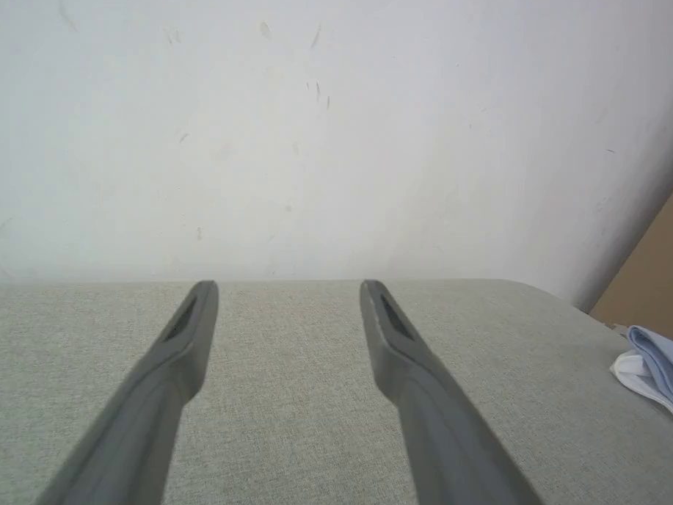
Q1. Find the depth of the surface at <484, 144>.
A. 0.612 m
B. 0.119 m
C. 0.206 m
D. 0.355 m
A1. A

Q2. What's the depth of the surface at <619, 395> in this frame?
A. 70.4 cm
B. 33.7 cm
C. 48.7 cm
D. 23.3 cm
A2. B

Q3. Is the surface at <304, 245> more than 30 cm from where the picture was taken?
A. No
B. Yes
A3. B

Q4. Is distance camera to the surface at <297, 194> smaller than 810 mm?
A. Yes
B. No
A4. A

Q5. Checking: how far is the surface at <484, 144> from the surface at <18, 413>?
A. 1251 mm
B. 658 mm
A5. B

